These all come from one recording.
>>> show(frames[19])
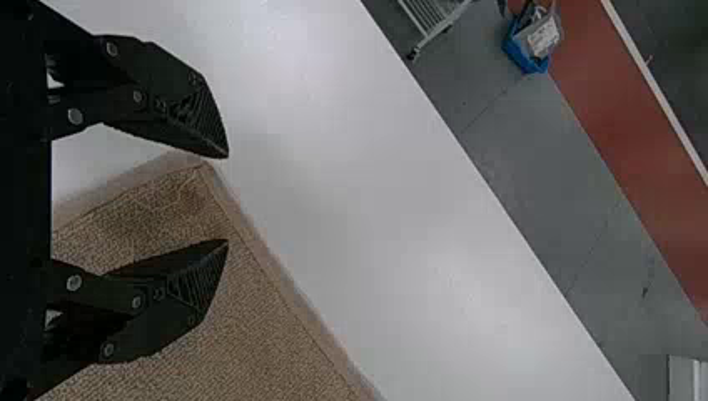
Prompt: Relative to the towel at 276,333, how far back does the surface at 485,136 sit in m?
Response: 1.28 m

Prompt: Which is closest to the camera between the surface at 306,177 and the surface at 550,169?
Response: the surface at 306,177

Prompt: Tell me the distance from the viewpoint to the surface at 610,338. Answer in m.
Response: 1.61 m

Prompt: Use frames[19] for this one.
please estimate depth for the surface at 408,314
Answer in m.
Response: 0.25 m

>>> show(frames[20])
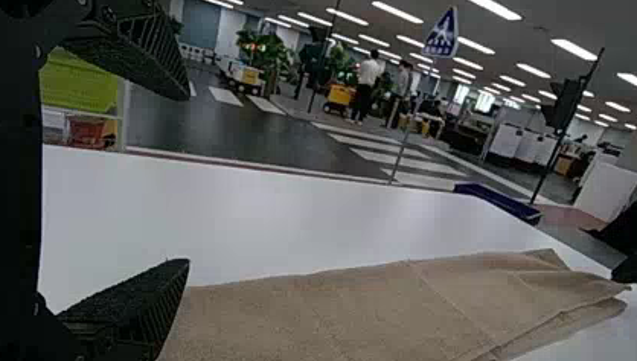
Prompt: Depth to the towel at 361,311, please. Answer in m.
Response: 0.37 m

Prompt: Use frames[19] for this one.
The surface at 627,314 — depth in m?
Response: 1.70 m

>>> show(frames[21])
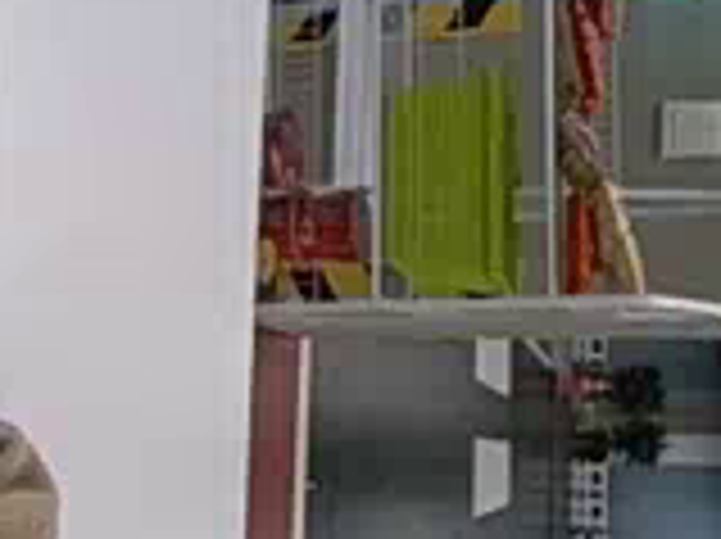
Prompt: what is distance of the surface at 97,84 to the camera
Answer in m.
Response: 0.45 m

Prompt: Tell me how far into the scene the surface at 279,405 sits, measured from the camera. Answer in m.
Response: 3.01 m

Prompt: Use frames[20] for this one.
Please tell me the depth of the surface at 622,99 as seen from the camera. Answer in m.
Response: 6.55 m

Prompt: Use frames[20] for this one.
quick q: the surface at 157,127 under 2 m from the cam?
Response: nope

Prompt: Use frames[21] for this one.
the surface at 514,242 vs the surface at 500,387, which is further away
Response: the surface at 500,387

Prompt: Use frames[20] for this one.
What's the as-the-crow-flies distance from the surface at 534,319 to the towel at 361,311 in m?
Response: 0.26 m

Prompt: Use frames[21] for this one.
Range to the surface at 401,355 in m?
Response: 4.64 m

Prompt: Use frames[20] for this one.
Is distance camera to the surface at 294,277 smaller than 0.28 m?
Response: nope

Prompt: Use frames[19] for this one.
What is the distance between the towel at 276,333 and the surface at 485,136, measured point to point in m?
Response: 1.44 m

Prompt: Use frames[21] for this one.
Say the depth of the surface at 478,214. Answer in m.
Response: 1.54 m

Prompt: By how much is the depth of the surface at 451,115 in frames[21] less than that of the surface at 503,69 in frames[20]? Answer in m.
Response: 5.22 m

